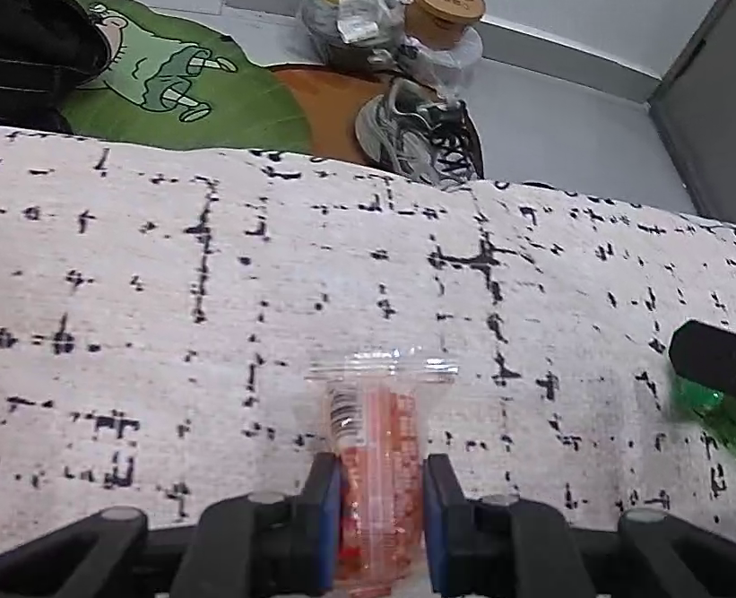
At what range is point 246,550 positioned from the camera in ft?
0.28

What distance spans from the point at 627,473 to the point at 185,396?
0.488ft

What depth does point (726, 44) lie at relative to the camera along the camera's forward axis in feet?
3.73

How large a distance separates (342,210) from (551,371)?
0.310 ft

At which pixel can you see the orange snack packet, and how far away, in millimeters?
[378, 476], 151 millimeters

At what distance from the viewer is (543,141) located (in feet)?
3.81

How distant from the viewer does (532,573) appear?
79 millimetres

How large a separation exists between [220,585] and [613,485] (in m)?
0.17

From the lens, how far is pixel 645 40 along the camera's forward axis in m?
1.24

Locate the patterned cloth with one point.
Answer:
(212, 288)

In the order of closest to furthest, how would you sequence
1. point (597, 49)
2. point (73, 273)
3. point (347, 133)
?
point (73, 273) → point (347, 133) → point (597, 49)

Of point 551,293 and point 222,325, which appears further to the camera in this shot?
point 551,293

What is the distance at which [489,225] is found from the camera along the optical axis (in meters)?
0.25

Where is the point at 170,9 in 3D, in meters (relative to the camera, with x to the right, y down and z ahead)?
(-0.349, -0.510, 1.064)

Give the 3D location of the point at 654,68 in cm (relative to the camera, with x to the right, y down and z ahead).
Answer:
(62.1, -50.5, 130.0)

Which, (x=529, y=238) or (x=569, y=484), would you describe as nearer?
(x=569, y=484)

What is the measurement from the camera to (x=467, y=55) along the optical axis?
3.572ft

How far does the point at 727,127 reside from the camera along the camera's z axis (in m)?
1.14

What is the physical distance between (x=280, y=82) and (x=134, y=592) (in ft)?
3.30
